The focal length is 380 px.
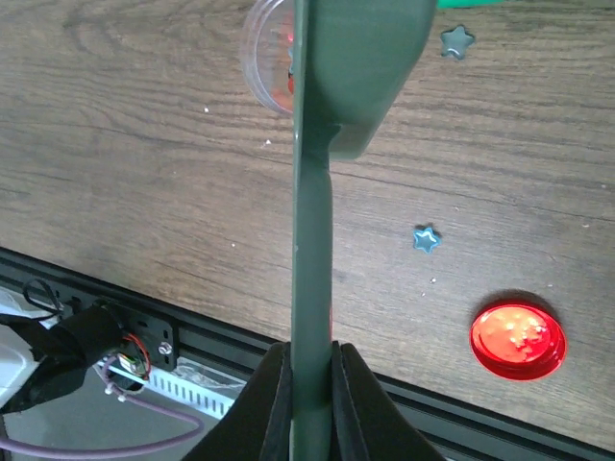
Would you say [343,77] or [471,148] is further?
[471,148]

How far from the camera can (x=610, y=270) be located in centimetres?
25.6

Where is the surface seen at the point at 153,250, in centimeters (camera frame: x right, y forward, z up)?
(-17.0, 41.6, -2.2)

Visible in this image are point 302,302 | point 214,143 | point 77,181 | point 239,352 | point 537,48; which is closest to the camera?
point 302,302

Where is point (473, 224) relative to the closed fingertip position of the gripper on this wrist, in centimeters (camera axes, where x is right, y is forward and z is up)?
(12.5, 18.7, 3.9)

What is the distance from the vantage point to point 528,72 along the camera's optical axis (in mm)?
244

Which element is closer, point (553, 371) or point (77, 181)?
point (553, 371)

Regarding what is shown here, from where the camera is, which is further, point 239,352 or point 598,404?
point 239,352

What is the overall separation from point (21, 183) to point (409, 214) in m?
0.482

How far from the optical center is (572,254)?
0.859 ft

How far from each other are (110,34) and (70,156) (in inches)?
5.81

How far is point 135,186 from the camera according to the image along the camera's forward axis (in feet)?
1.319

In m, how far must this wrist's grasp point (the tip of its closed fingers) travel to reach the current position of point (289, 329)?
0.288

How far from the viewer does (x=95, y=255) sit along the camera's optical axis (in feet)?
1.499

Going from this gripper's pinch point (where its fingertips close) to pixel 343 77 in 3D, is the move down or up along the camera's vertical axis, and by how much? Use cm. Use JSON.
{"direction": "up", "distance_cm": 6.9}

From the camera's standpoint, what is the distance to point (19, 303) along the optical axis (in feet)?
1.793

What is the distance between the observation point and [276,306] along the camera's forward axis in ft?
1.224

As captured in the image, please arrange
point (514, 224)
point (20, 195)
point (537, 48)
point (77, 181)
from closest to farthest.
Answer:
point (537, 48) < point (514, 224) < point (77, 181) < point (20, 195)

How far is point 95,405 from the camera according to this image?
1.788 ft

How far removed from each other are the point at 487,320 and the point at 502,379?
55 millimetres

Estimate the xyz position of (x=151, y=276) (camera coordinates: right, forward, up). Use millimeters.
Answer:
(-177, 429, -52)

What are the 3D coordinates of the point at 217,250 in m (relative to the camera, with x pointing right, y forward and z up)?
(-0.090, 0.382, -0.020)

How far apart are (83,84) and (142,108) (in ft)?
0.271

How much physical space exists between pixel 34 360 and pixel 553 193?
1.440 feet

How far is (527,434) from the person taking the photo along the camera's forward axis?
30.8 cm

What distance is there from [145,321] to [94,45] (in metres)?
0.300

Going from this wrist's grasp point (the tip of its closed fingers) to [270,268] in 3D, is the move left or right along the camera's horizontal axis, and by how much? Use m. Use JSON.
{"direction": "left", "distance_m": 0.036}
